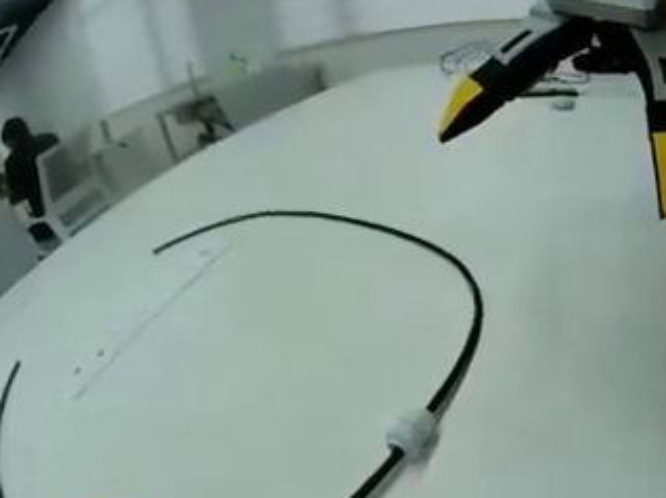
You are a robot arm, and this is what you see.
Which is nearer in depth, the surface at (608, 275) or the gland at (409, 434)?
the gland at (409, 434)

Which is nearer in depth, the surface at (451, 300) or the surface at (132, 137)?
the surface at (451, 300)

Which is nearer in depth, the surface at (99, 404) or the surface at (174, 425)?
the surface at (174, 425)

